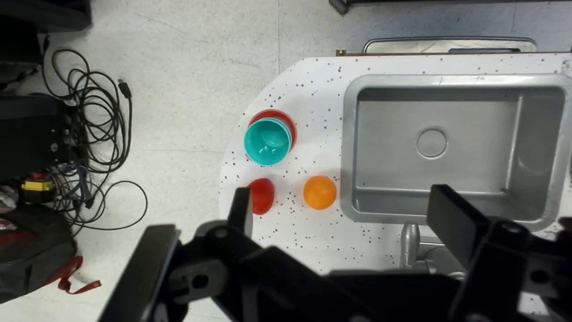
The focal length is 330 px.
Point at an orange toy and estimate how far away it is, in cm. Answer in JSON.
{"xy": [320, 192], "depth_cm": 39.3}
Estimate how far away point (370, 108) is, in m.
0.453
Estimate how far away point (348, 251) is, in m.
0.439
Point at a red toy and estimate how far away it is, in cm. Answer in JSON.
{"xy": [263, 197], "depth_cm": 41.5}
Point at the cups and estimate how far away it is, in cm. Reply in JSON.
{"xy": [267, 141], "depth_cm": 35.0}
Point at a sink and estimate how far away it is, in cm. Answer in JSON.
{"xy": [350, 147], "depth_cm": 40.9}
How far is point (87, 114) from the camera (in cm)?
106.7
